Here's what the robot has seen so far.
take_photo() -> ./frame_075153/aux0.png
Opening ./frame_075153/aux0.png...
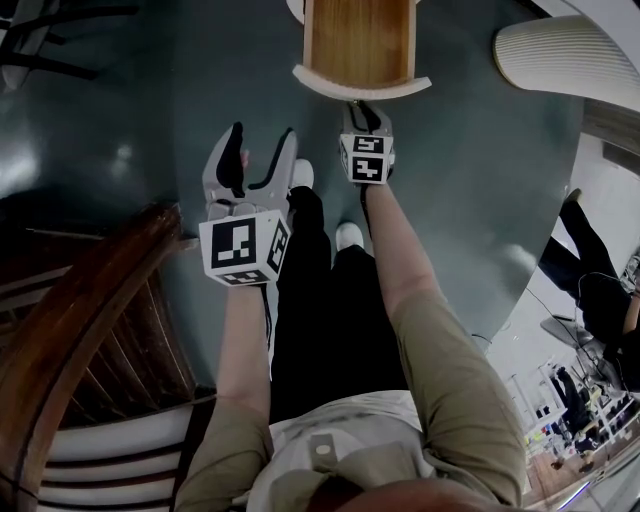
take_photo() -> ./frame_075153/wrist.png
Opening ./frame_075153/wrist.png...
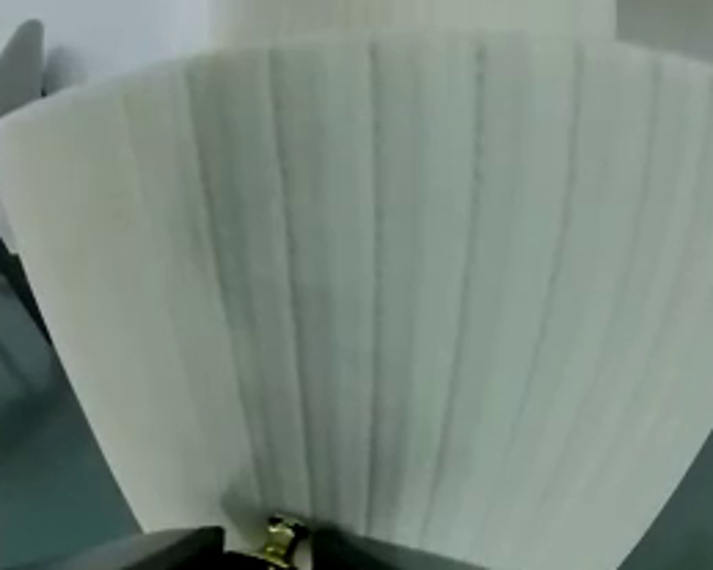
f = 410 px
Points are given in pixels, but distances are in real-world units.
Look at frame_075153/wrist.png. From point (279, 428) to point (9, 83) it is 1.039m.
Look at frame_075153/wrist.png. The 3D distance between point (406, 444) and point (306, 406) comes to 0.026m.
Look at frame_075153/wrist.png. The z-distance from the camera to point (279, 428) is 0.090m.
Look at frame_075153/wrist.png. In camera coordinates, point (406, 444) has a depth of 0.094m.
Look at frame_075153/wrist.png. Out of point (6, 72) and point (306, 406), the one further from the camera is point (6, 72).
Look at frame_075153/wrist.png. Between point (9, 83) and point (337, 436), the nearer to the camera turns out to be point (337, 436).
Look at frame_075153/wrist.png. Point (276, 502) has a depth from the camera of 0.094m.
